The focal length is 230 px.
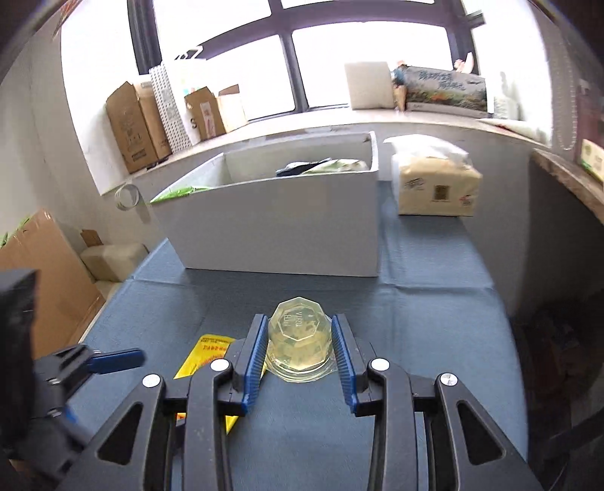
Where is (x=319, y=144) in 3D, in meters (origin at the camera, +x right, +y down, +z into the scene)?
(0.036, -0.196, 0.352)

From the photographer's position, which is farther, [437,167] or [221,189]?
[437,167]

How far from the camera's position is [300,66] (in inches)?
28.42

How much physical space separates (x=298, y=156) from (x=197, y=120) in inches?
25.00

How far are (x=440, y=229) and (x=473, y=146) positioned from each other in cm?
24.0

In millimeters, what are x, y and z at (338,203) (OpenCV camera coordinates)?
(37, -52, 201)

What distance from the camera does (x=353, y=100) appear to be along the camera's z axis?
627 mm

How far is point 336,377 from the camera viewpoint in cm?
17.1

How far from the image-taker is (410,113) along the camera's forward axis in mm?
467

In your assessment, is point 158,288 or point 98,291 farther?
point 98,291

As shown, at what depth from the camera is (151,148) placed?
2.266ft

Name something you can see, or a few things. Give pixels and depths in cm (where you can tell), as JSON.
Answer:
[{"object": "tall white rectangular box", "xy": [279, 230], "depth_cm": 23.9}, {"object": "blue cloth-covered table", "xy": [434, 321], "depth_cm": 18.6}, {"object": "small clear plastic jelly cup", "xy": [300, 342]}, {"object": "beige wrapped tissue pack", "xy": [438, 187], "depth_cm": 28.0}]

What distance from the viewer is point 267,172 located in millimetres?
410

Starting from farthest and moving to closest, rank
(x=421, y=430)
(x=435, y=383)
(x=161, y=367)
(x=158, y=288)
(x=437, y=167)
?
(x=158, y=288) > (x=437, y=167) > (x=161, y=367) > (x=421, y=430) > (x=435, y=383)

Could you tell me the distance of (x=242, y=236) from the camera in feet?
0.849

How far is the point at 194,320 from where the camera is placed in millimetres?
250

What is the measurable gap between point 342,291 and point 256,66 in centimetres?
105.3

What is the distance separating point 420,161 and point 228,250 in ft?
0.986
